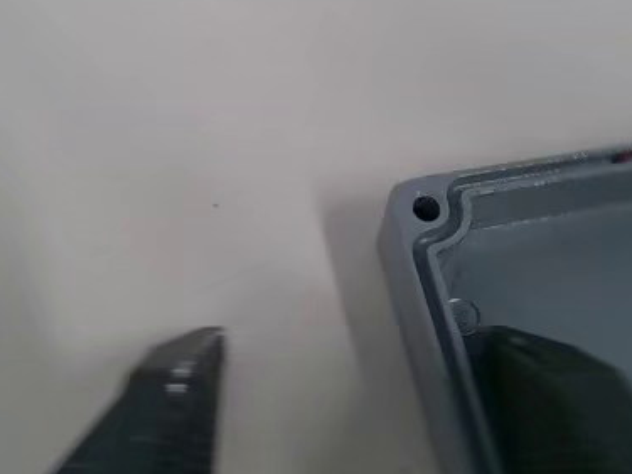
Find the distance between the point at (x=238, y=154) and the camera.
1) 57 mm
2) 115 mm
2
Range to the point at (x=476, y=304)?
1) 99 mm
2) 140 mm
1
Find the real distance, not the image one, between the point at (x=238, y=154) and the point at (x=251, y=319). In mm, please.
29 mm
